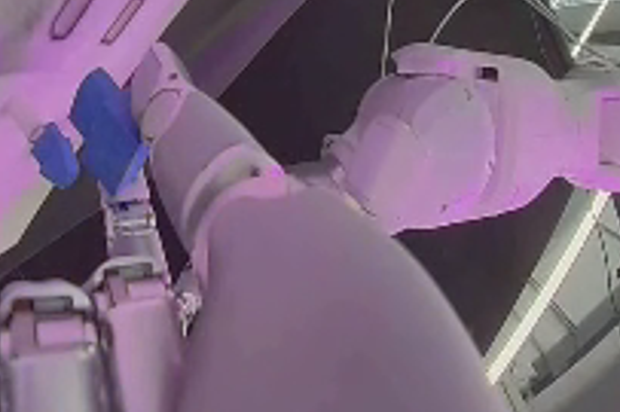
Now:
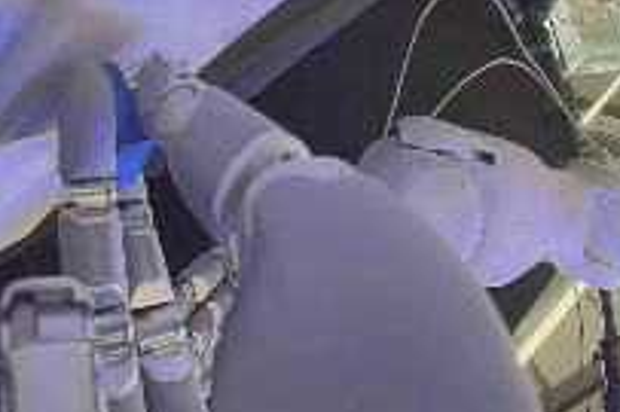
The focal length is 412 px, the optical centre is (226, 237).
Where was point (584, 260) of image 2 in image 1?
[599, 167]
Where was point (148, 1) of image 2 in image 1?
out of view
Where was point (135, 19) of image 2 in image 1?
out of view
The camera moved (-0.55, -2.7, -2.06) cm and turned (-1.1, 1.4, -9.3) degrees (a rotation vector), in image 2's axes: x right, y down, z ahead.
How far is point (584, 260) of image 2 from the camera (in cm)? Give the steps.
Match in image 1: (599, 167)
Lens distortion: too large to triangulate
Estimated depth ≈ 33.9 cm
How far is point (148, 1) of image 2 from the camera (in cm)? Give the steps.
Match in image 1: out of view, so can't triangulate
Estimated depth ≈ 11.6 cm
